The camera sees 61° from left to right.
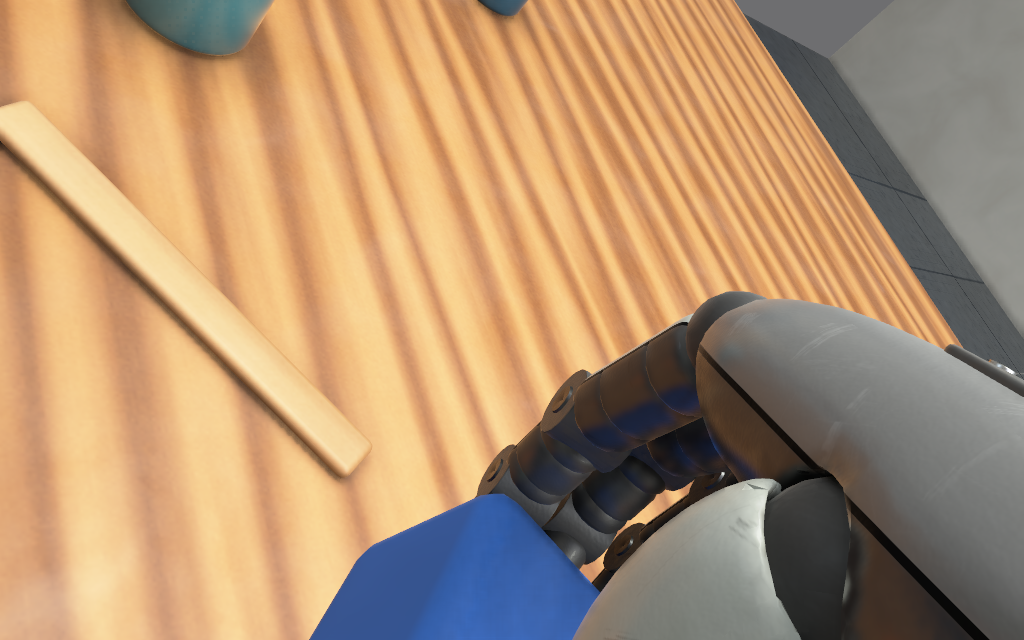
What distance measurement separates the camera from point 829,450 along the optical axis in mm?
78

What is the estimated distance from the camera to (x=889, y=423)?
74mm

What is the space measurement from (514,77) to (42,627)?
54.2 centimetres

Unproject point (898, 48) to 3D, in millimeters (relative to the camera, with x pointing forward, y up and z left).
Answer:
(5394, 1688, -2404)

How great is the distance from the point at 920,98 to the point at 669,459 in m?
5.854

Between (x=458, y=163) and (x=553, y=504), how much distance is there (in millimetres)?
450

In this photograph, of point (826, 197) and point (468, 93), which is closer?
point (468, 93)

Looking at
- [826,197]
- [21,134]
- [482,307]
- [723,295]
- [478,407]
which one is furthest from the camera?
[826,197]

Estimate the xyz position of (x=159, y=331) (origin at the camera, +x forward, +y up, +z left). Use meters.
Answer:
(0.369, -0.005, 0.150)

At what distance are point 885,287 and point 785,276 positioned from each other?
9.14 inches

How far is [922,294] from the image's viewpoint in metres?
1.060

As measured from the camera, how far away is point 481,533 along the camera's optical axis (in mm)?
141

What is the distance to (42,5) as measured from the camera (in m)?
0.432

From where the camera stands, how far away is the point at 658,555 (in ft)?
0.261

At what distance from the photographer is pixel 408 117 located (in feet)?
1.897

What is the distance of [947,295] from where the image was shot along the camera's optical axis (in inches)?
172.35

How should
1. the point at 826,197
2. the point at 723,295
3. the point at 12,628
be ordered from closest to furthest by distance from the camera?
the point at 723,295, the point at 12,628, the point at 826,197

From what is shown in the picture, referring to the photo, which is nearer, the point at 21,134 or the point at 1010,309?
the point at 21,134

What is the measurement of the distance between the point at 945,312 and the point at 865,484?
15.140 ft

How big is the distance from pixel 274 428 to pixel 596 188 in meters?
0.385

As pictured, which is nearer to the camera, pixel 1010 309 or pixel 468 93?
pixel 468 93

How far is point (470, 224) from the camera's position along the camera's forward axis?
1.816ft

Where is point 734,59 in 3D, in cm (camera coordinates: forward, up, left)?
(112.4, 33.8, -28.8)
